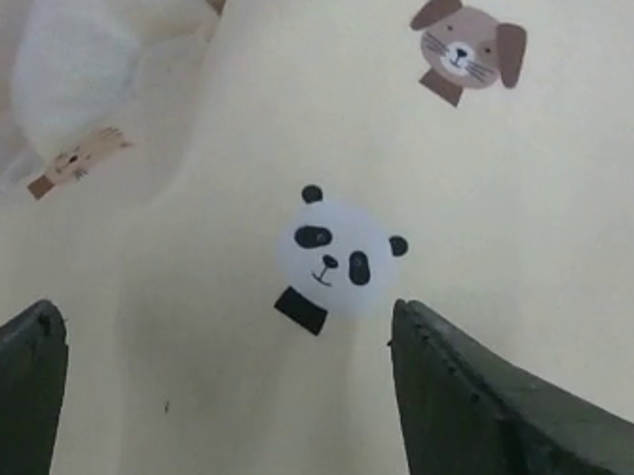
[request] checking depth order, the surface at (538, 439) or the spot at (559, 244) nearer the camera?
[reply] Looks like the surface at (538, 439).
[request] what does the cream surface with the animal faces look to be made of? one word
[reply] Fabric
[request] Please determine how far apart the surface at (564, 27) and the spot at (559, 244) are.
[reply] Best guess: 54 millimeters.
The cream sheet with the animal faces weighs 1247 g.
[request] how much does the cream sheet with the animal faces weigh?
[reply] It weighs 1247 g.
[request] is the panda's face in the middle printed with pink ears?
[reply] No, the panda's ears are black.
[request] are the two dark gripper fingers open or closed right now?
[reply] open, spread apart
